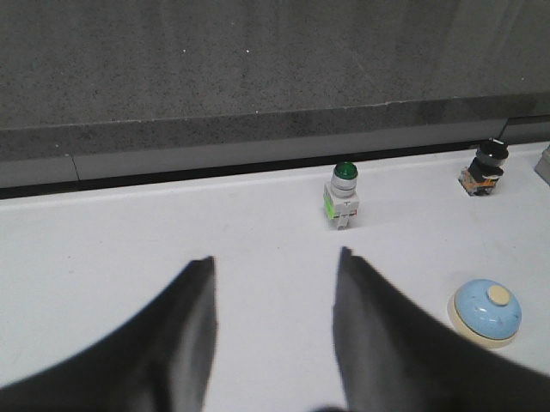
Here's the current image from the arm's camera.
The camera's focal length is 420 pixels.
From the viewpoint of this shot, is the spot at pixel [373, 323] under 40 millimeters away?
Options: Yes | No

No

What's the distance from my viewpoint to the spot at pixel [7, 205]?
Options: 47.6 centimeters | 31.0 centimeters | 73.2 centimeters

47.6 centimeters

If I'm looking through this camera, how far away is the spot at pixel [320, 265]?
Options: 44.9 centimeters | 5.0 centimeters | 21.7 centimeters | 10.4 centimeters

44.9 centimeters

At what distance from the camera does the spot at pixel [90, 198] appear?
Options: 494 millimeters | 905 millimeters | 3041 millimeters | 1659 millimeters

494 millimeters

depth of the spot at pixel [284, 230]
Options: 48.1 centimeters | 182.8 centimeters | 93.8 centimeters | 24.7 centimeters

48.1 centimeters

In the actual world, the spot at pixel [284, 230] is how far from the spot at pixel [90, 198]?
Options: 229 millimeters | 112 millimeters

229 millimeters

